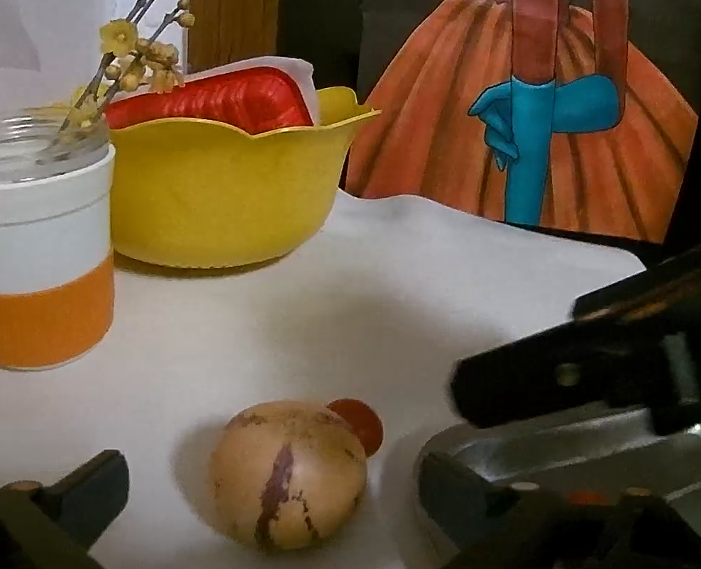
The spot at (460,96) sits 26.6 inches from the camera.
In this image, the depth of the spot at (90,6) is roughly 13.2 inches.
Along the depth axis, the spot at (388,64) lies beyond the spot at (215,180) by 15.5 inches.
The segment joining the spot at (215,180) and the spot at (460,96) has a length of 20.5 inches.
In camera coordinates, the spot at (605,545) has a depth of 2.9 inches.
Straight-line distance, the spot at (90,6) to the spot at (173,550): 15.3 inches.
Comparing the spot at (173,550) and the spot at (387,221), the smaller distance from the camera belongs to the spot at (173,550).
